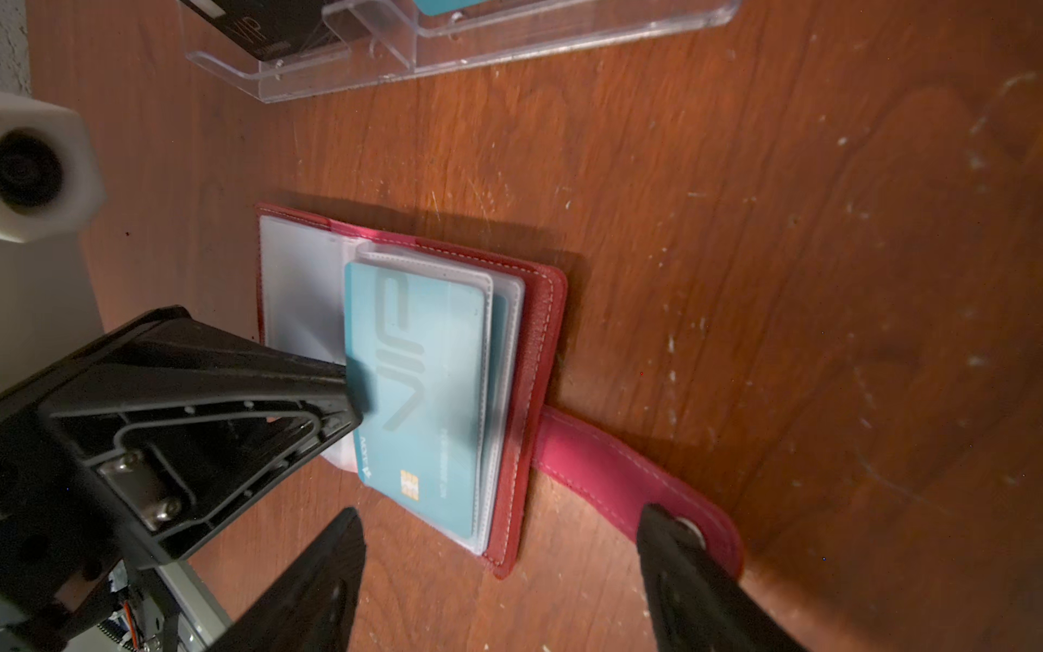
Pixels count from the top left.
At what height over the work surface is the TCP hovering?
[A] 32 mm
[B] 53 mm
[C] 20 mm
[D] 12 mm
[A]
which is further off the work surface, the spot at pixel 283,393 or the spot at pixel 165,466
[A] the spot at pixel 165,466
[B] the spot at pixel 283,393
[A]
